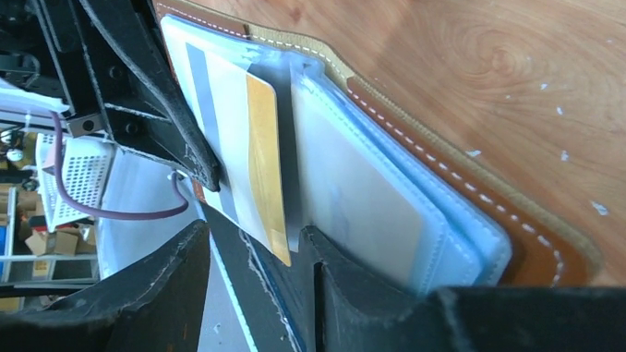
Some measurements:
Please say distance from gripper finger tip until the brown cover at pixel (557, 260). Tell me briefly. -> The gap is 99 millimetres.
